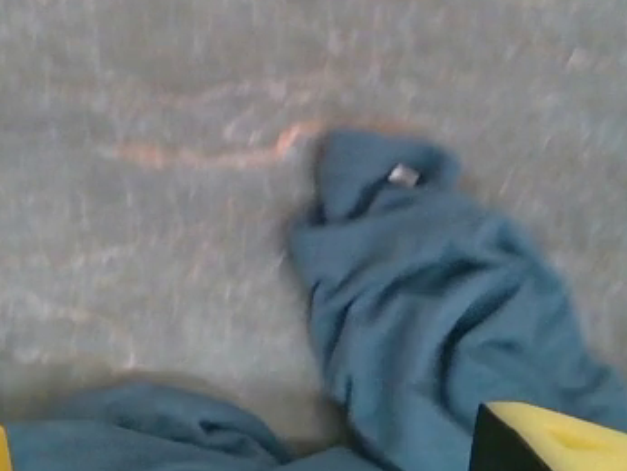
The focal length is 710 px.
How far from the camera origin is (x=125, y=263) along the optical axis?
331mm

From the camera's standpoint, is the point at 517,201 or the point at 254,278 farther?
the point at 517,201

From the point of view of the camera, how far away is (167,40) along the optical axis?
35.7 cm

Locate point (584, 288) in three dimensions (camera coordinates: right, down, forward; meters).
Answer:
(0.159, 0.031, 0.447)

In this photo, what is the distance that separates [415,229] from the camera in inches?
14.00

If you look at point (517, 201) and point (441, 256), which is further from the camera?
point (517, 201)

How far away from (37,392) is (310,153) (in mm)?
181

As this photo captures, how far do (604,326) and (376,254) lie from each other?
0.570ft

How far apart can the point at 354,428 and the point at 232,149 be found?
0.147 meters

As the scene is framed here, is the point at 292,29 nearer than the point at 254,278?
No

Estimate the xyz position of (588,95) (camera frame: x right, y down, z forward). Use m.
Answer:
(0.176, -0.091, 0.475)

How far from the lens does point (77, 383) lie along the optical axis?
1.030 feet

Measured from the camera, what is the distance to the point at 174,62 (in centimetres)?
35.6

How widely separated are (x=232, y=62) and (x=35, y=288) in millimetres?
154

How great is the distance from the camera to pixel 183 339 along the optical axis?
33.8 cm

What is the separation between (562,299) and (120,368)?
223 mm

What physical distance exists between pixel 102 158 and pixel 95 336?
84 millimetres

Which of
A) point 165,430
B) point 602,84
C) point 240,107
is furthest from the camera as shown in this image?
point 602,84

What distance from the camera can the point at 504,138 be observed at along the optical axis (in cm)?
44.0

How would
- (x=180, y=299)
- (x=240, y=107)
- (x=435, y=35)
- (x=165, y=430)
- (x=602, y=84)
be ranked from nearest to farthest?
(x=165, y=430)
(x=180, y=299)
(x=240, y=107)
(x=435, y=35)
(x=602, y=84)

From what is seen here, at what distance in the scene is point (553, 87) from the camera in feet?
1.522

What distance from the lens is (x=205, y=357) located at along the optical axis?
341mm

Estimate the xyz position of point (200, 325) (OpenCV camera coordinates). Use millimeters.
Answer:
(-55, 43, 342)
